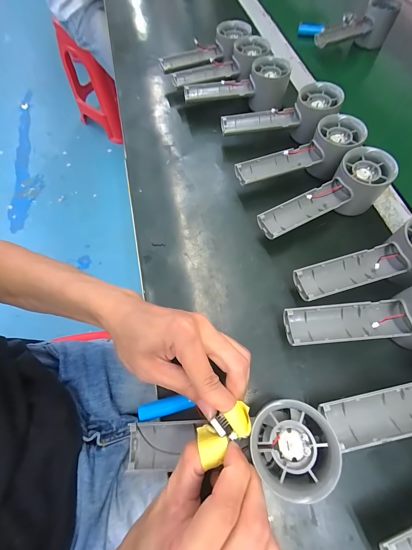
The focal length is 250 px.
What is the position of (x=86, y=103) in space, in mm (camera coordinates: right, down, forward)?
(-582, -834, 1219)

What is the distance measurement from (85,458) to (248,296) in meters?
0.285

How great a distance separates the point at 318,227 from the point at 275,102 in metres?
0.241

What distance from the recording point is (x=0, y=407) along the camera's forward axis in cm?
26.8

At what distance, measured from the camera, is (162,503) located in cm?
16.9

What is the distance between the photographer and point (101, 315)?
8.98 inches

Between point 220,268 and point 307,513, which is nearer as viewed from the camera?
point 307,513

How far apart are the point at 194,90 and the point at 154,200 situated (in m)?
0.202

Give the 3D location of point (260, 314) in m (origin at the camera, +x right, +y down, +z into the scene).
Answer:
(0.058, 0.041, 0.265)

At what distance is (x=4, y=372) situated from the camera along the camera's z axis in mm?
300

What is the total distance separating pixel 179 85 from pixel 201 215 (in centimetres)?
23.8

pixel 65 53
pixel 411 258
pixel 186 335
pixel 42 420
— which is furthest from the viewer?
pixel 65 53

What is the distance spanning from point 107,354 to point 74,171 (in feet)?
3.850

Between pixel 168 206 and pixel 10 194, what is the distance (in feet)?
4.391

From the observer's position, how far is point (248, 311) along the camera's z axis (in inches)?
10.49

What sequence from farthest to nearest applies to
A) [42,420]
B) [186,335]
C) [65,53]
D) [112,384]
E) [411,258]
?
1. [65,53]
2. [112,384]
3. [42,420]
4. [411,258]
5. [186,335]

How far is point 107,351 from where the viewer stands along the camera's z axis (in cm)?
39.7

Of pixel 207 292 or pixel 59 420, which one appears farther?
pixel 59 420

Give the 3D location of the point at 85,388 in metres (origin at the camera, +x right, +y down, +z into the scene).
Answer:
(-0.173, 0.163, 0.360)

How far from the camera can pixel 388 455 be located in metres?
0.220

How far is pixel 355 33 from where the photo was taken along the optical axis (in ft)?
1.507

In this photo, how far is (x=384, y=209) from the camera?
0.318m

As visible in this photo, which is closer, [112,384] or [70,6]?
[112,384]
